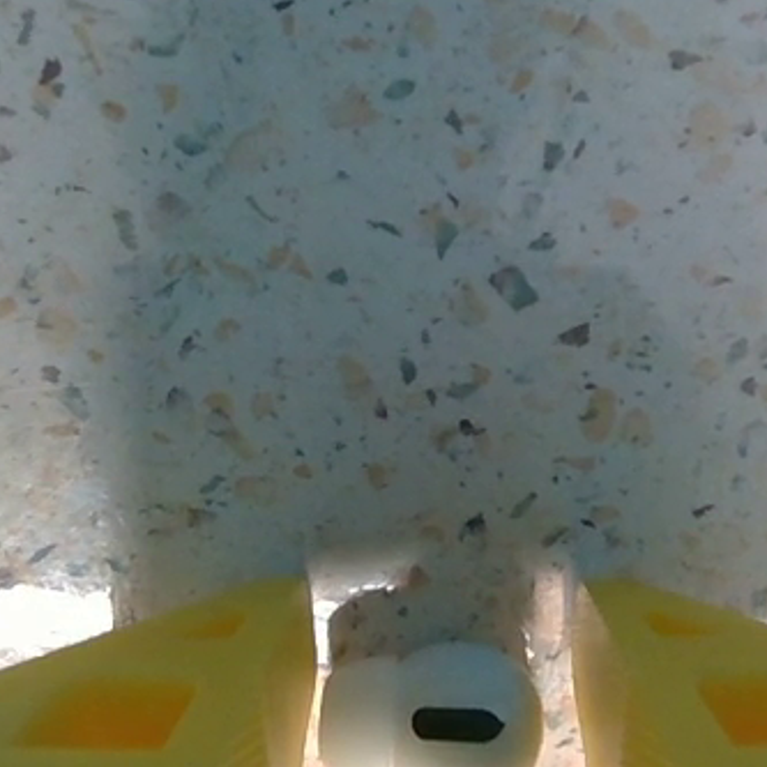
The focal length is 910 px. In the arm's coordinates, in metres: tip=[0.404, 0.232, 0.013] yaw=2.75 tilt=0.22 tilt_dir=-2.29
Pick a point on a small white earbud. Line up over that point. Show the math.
Small white earbud: pixel (429, 724)
Spot straight below the gripper: (440, 622)
Gap right in the image ≈ -0.002 m
Gap up in the image ≈ -0.004 m
Image right, in the arm's axes = (cos(yaw), sin(yaw)) = (cos(2.75), sin(2.75)) = (-0.924, 0.382)
Image up, in the arm's axes = (-sin(yaw), cos(yaw)) = (-0.382, -0.924)
Move = gap right × image right + gap up × image up = -0.002 × (-0.924, 0.382) + (-0.004) × (-0.382, -0.924) = (0.003, 0.003) m
Goal = tip + move = (0.404, 0.232) + (0.003, 0.003) = (0.407, 0.235) m
Distance to move = √(0.003² + 0.003²) = 0.004 m
Already lined up (within 0.02 m)? 0.004 < 0.02, so yes
